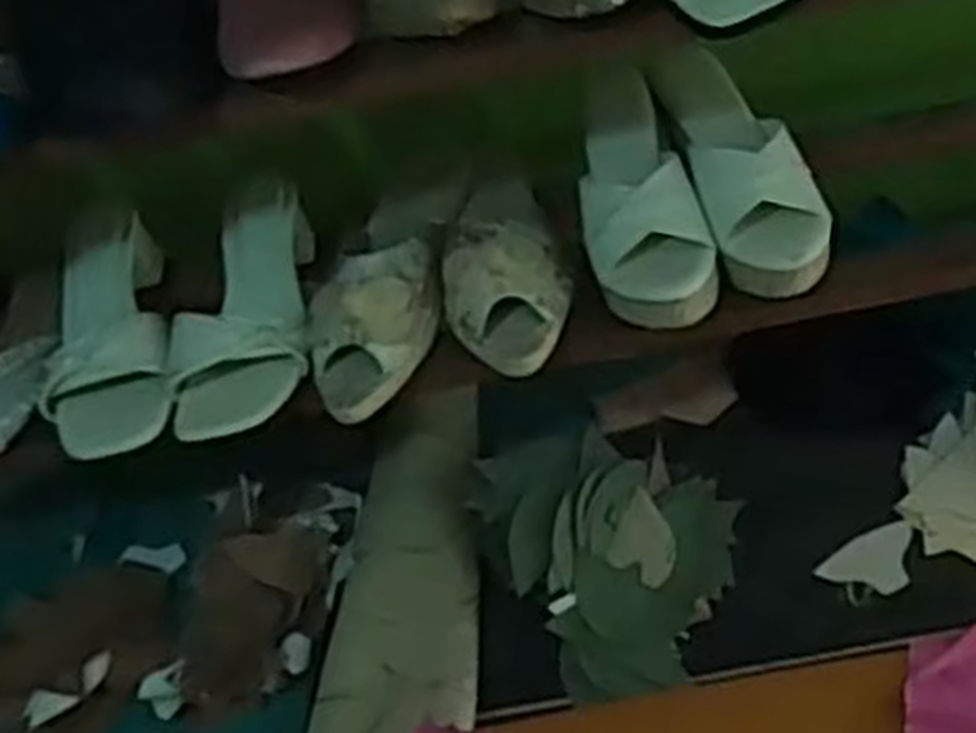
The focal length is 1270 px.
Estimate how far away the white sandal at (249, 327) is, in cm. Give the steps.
Edge pixels: (255, 180), (244, 431)
True size ~ 18.4 cm
Size in pixels = sqrt((255 - 244)**2 + (431 - 180)**2) = 251 px
Depth = focal length * true size / size in pixels = 1270 * 18.4 / 251 = 93.1 cm
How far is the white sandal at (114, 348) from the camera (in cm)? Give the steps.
Edge pixels: (133, 209), (89, 459)
True size ~ 18.9 cm
Size in pixels = sqrt((133 - 89)**2 + (459 - 209)**2) = 254 px
Depth = focal length * true size / size in pixels = 1270 * 18.9 / 254 = 94.5 cm
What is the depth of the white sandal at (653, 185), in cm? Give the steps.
Edge pixels: (594, 74), (693, 325)
True size ~ 19.2 cm
Size in pixels = sqrt((693 - 594)**2 + (325 - 74)**2) = 270 px
Depth = focal length * true size / size in pixels = 1270 * 19.2 / 270 = 90.3 cm
